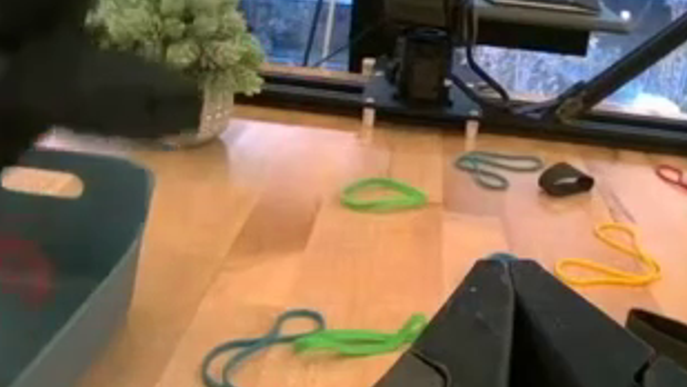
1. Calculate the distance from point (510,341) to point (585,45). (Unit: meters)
around 0.953 meters
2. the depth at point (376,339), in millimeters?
around 408 millimeters
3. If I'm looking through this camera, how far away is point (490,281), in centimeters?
around 9.4 centimeters
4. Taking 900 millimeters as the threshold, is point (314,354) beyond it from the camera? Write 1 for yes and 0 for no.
0
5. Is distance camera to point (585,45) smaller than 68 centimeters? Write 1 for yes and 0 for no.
0
